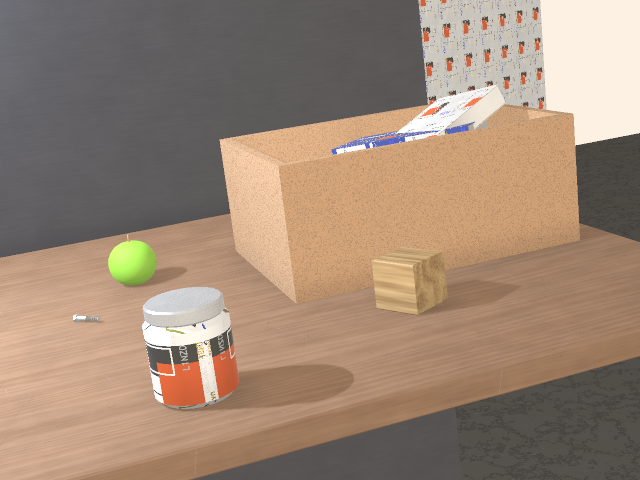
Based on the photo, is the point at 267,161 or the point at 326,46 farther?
the point at 326,46

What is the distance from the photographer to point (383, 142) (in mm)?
1262

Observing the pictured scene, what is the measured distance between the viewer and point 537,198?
48.05 inches

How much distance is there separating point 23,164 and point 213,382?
2.666 ft

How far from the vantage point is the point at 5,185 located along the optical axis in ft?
5.045

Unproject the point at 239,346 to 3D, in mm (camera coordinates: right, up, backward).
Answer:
(-87, -116, -1022)

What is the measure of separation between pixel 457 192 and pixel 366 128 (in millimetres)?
292

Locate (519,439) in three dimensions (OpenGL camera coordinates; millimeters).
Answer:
(546, -546, -2576)

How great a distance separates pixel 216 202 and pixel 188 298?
30.91 inches

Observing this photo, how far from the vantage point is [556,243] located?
1244mm

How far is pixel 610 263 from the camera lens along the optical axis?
45.09 inches

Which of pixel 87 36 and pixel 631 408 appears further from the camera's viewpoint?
pixel 631 408

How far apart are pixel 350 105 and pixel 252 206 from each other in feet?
1.683

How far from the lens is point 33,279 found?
1.397m

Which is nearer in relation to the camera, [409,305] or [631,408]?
[409,305]

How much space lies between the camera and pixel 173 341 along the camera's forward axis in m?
0.856

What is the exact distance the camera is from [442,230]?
1.184m
